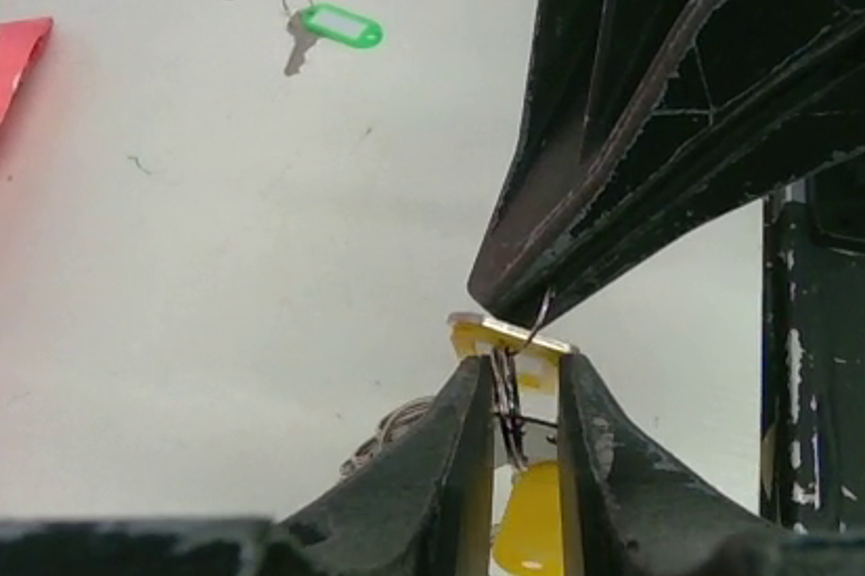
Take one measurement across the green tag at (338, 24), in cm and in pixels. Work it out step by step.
Actual size: about 5.0 cm
Edge pixels: (302, 13), (382, 39)
Apparent size = sqrt((382 - 302)^2 + (39 - 13)^2) = 84 px
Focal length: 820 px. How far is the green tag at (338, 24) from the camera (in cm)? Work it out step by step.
Depth = focal length * actual size / apparent size = 820 * 5.0 / 84 = 48.8 cm
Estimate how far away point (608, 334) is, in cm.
36.5
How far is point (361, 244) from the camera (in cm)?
38.2
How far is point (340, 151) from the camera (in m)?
0.41
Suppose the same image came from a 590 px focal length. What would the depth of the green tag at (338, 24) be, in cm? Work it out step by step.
Depth = focal length * actual size / apparent size = 590 * 5.0 / 84 = 35.1 cm
